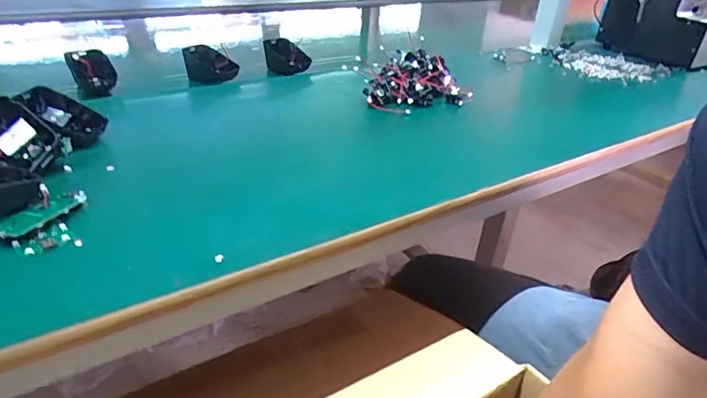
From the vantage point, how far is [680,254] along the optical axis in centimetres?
26.9

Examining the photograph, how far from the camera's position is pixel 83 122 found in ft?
1.423

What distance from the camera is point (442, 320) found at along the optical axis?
473mm

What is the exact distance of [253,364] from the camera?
1.399 ft

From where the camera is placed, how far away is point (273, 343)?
450 mm

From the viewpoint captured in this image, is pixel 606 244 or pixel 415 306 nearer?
pixel 415 306

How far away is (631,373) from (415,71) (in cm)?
41.8

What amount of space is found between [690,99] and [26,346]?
98.8 centimetres

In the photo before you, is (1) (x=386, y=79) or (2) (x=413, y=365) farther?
(1) (x=386, y=79)

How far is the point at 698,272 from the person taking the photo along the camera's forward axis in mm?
262

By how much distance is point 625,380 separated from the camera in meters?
0.284

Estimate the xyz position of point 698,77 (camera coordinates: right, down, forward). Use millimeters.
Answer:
(587, -207, 815)

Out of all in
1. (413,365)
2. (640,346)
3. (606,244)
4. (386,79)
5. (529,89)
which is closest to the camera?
(640,346)

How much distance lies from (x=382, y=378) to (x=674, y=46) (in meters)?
0.788

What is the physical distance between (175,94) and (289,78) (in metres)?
0.150

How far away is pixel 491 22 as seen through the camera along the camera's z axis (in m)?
2.613

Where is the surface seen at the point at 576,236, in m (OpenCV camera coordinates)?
(0.665, 0.112, 1.428)

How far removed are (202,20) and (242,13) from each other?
8.8cm

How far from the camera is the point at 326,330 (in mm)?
467

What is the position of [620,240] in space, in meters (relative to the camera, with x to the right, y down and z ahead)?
(0.796, 0.125, 1.429)

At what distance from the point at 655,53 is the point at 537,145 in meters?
0.258

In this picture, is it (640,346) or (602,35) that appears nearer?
(640,346)

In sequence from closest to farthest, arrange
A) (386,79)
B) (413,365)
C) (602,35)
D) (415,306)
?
(413,365) < (415,306) < (386,79) < (602,35)
